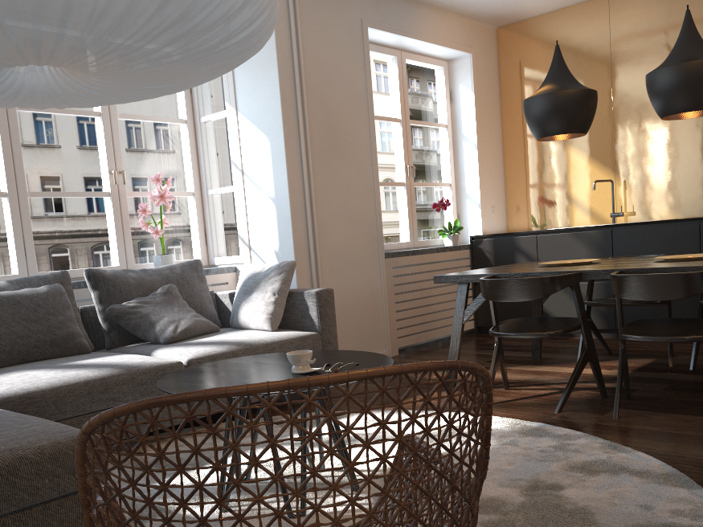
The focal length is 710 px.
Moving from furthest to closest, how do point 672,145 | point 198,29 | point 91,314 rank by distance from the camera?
1. point 672,145
2. point 91,314
3. point 198,29

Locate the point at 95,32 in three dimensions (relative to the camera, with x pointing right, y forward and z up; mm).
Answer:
(-634, 1805, 568)

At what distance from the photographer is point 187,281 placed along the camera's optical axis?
4489 millimetres

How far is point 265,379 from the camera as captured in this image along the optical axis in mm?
2353

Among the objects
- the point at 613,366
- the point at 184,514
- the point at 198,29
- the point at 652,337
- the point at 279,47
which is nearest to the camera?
the point at 184,514

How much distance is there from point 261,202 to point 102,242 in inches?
1937

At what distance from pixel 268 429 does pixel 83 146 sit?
173ft

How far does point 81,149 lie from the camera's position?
50917mm

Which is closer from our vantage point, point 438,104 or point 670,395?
point 670,395

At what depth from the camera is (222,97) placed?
51700mm

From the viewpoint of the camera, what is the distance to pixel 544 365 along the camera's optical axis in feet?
15.4

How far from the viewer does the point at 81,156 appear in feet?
167

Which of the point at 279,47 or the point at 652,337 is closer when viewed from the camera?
the point at 652,337

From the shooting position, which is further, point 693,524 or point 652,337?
point 652,337

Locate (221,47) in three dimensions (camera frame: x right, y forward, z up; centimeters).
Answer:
(-38, 212, 62)

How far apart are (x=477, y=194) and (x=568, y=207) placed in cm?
82

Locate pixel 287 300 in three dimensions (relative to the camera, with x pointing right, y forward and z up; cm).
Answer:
(-39, 431, -23)

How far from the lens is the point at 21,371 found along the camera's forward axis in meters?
3.22

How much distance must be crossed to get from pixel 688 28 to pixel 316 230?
2478mm

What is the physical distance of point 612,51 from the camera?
243 inches

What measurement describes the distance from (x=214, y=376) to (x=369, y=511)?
153 centimetres

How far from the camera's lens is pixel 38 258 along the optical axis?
49.8m

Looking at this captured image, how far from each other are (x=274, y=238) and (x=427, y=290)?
157cm
